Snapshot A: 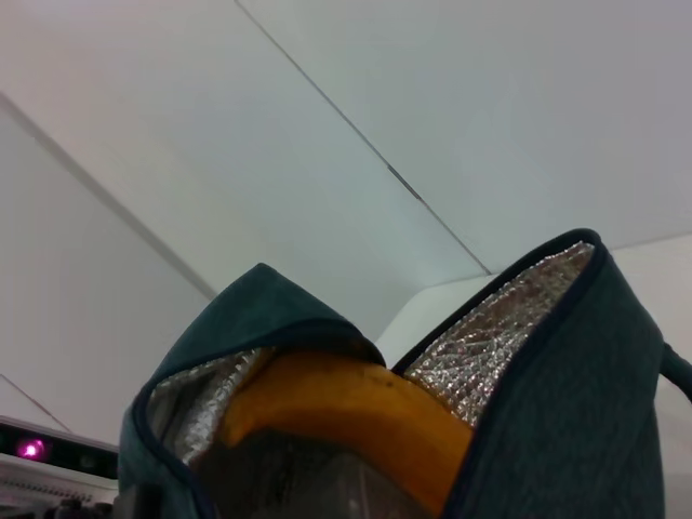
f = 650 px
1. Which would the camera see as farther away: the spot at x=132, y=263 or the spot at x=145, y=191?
I think the spot at x=132, y=263.
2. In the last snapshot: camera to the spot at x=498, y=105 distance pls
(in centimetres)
46.8 centimetres.
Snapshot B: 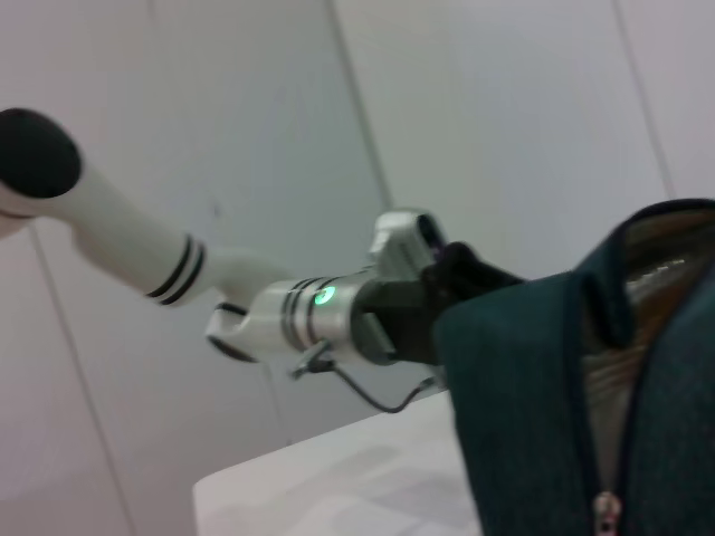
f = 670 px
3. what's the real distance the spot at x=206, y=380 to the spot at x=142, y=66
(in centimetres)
70.4 centimetres or so.
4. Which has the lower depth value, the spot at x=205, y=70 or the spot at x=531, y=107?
the spot at x=531, y=107
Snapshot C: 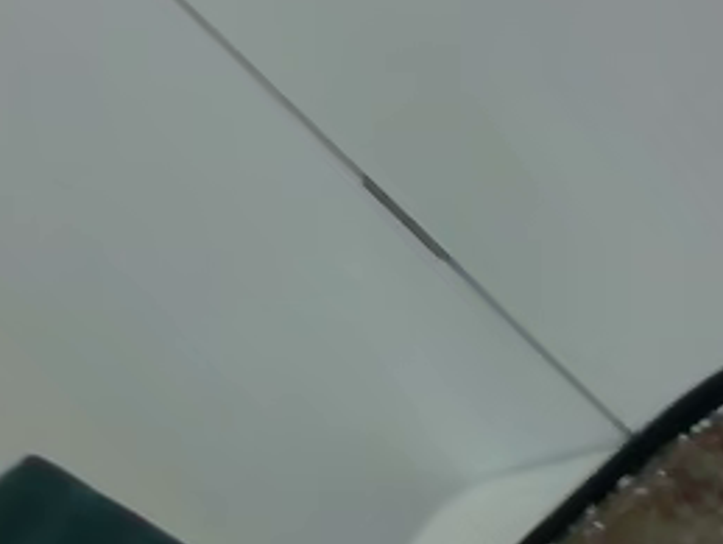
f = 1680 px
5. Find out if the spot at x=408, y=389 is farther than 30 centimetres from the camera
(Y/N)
Y.
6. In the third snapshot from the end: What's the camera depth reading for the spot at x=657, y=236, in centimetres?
Estimated at 47.0 centimetres.
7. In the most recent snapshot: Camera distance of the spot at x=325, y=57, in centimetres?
That's 57.4 centimetres.
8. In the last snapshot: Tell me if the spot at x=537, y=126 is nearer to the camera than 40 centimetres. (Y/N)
N.
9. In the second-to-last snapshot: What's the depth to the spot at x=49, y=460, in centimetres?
I'd estimate 146.5 centimetres.
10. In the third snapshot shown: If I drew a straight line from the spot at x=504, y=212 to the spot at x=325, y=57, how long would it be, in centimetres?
My estimate is 8.0 centimetres.
